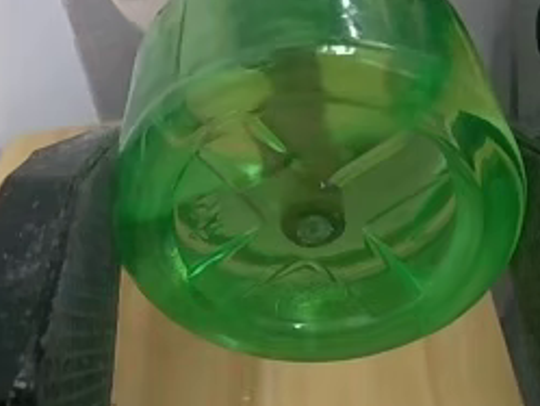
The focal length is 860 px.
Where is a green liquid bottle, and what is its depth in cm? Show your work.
Location: (319, 198)
Edge pixels: (122, 151), (517, 151)
Size in the image = 517 - 122 = 395 px
True size ≈ 3.9 cm
Distance = focal length * true size / size in the image = 860 * 3.9 / 395 = 8.5 cm
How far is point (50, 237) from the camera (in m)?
0.072
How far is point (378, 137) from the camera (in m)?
0.087
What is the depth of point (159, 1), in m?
0.143
